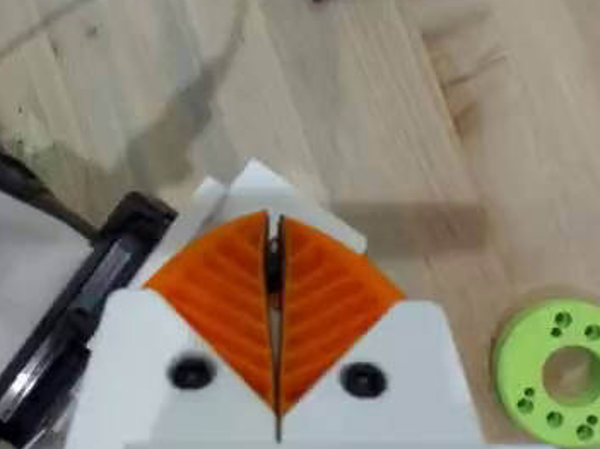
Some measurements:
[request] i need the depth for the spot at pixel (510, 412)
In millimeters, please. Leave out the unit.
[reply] 392
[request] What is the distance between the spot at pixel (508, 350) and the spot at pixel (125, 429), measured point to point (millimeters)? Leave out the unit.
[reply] 325
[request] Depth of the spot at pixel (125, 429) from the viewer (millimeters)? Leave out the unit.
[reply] 103
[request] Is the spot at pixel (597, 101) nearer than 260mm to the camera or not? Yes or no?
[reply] No
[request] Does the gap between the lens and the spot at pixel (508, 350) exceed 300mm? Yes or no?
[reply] Yes
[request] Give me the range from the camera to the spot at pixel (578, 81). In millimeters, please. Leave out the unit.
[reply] 398
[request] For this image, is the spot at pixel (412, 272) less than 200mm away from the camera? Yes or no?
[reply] No
